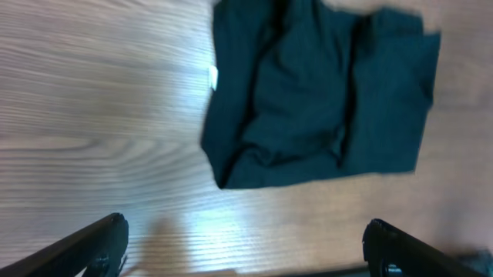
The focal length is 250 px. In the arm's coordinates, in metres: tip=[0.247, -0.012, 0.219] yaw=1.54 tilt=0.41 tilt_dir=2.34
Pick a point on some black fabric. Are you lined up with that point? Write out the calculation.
Black fabric: pixel (322, 99)
Where the gripper would land: (193, 136)
Gap right in the image: about 0.168 m
Gap up in the image: about 0.046 m
Image right, in the arm's axes = (cos(yaw), sin(yaw)) = (cos(1.54), sin(1.54)) = (0.031, 1.000)
Image up, in the arm's axes = (-sin(yaw), cos(yaw)) = (-1.000, 0.031)
Move = gap right * image right + gap up * image up = 0.168 * (0.031, 1.000) + 0.046 * (-1.000, 0.031) = (-0.041, 0.169) m
Target = tip + move = (0.247, -0.012) + (-0.041, 0.169) = (0.206, 0.157) m
Distance to move = sqrt((-0.041)^2 + 0.169^2) = 0.174 m
Lined up (within 0.02 m)? 0.174 >= 0.02, so no
